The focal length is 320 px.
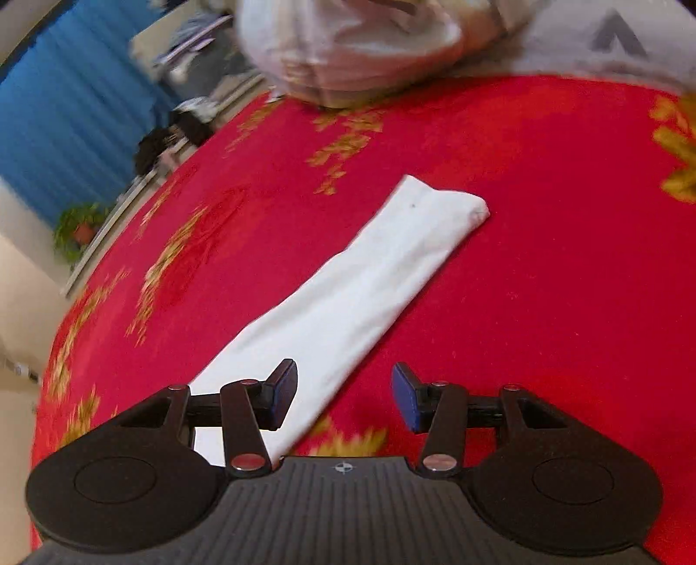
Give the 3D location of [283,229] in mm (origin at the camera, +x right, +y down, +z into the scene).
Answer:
(-77, -77, 395)

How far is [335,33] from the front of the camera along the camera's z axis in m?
0.333

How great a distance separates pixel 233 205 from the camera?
21.59 inches

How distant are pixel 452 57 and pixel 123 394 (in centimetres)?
68.8

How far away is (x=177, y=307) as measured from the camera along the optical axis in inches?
17.10

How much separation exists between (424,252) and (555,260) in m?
0.099

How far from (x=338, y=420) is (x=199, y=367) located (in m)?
0.190

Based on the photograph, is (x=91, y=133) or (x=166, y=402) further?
(x=91, y=133)

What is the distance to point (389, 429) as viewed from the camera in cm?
18.3

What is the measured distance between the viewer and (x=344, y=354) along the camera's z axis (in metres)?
0.223

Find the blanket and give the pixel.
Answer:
[543,260]

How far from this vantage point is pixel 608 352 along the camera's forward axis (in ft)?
0.448

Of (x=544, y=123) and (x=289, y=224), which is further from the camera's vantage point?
(x=289, y=224)

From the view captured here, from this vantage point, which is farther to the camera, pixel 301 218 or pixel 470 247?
pixel 301 218

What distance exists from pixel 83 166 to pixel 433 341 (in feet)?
8.651

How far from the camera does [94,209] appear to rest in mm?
1710

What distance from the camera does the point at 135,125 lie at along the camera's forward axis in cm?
177.1

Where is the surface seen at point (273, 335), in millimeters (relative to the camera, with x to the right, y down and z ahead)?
(-61, 37, 272)
